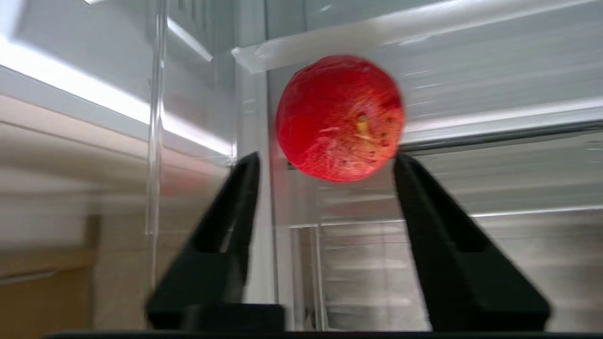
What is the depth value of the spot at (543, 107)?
The spot at (543, 107) sits about 24cm away.
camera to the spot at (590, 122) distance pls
The camera is 24cm from the spot at (590, 122).
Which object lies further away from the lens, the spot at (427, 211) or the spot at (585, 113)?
It's the spot at (585, 113).
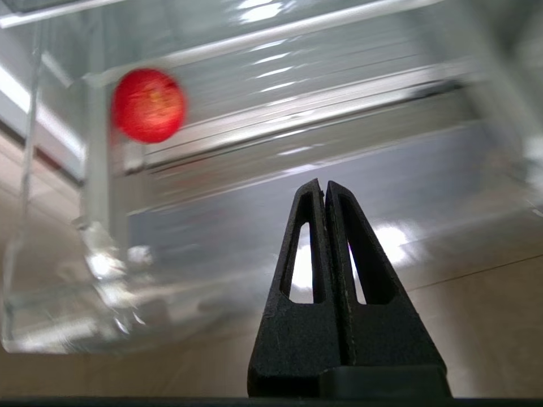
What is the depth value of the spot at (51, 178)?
The spot at (51, 178) sits about 34cm away.
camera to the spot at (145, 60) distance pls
The camera is 41cm from the spot at (145, 60).
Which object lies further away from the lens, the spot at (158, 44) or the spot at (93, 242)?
It's the spot at (158, 44).
